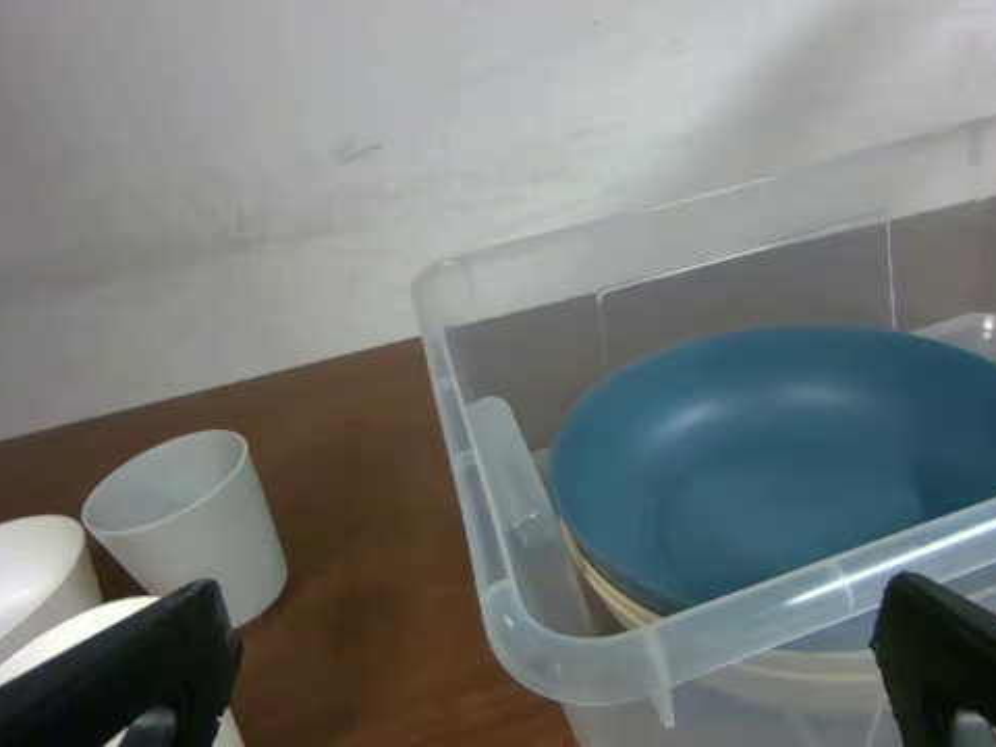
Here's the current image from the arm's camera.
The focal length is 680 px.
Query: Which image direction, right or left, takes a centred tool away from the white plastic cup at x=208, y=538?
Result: right
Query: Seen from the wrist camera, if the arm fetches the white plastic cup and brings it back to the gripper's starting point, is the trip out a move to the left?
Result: yes
